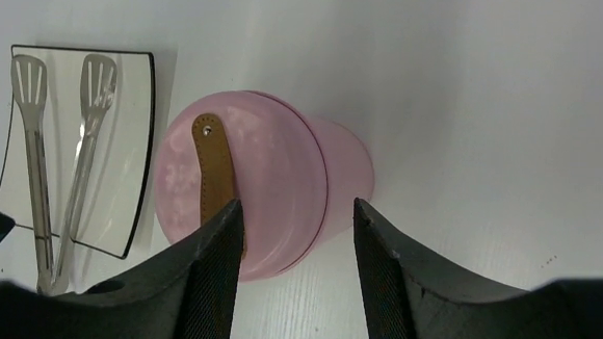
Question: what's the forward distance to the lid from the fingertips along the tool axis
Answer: 5.4 cm.

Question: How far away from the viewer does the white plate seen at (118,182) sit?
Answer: 44.0 cm.

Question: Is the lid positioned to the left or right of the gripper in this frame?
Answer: Left.

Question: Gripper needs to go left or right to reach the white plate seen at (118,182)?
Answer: Left.

